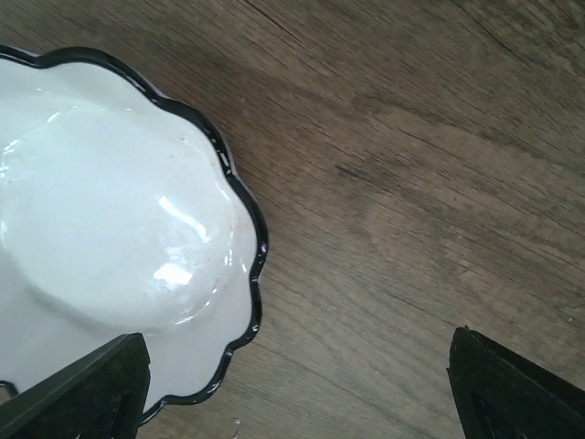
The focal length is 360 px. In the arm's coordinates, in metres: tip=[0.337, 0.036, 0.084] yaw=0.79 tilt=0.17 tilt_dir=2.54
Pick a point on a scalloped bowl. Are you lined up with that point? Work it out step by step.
Scalloped bowl: at (111, 230)
Where the gripper would land: (302, 254)
Error right in the image ~ -0.089 m
Error up in the image ~ 0.013 m
Image right, in the arm's axes = (cos(yaw), sin(yaw)) = (cos(0.79), sin(0.79)) = (0.704, 0.710)
Image up, in the arm's axes = (-sin(yaw), cos(yaw)) = (-0.710, 0.704)
Move = error right * image right + error up * image up = -0.089 * (0.704, 0.710) + 0.013 * (-0.710, 0.704) = (-0.072, -0.054) m
Goal = tip + move = (0.337, 0.036) + (-0.072, -0.054) = (0.265, -0.018) m
Length of the move = sqrt((-0.072)**2 + (-0.054)**2) = 0.090 m
Lined up (within 0.02 m)? 0.090 >= 0.02, so no
